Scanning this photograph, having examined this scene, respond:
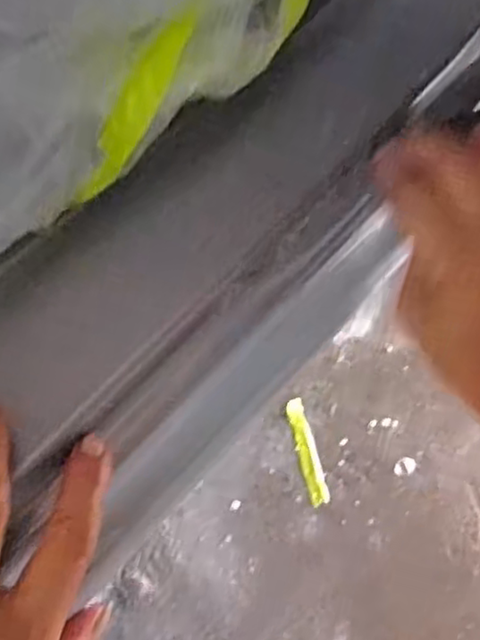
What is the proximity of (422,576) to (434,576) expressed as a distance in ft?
0.040

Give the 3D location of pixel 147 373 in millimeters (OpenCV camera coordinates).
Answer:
(-40, 26, 292)

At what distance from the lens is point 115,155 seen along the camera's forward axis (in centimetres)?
31.0

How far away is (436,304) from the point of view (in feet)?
1.083

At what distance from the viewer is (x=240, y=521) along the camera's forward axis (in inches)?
24.25

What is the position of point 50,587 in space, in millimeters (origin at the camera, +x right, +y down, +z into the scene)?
(-70, 100, 236)

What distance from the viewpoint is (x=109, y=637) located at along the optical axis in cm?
55.6

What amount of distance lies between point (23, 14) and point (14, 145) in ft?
0.143

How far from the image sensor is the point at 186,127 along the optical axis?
333mm

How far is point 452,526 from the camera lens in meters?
0.600

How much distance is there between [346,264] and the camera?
0.358m

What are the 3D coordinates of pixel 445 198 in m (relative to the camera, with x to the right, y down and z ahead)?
(0.102, -0.057, 0.332)

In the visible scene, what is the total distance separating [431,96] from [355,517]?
38.1 cm

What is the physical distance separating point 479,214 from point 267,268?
0.107 metres

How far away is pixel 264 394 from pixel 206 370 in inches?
1.70

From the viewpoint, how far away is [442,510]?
610 millimetres

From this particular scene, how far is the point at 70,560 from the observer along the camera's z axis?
24.3 cm
